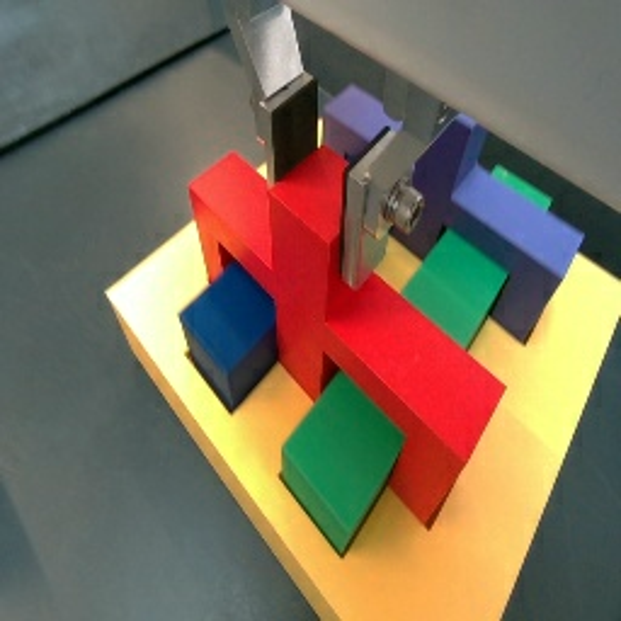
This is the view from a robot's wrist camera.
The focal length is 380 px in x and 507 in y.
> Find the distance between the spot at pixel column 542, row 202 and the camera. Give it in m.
Estimated at 0.230 m.
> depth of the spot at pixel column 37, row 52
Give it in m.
Around 0.370 m.
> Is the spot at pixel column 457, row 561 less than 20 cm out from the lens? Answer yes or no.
yes
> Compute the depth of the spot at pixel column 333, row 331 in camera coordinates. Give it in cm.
14.5 cm.
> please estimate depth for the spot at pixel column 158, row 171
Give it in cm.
Roughly 35.6 cm from the viewpoint.
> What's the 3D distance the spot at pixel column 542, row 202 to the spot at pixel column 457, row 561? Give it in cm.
Just about 16.8 cm.
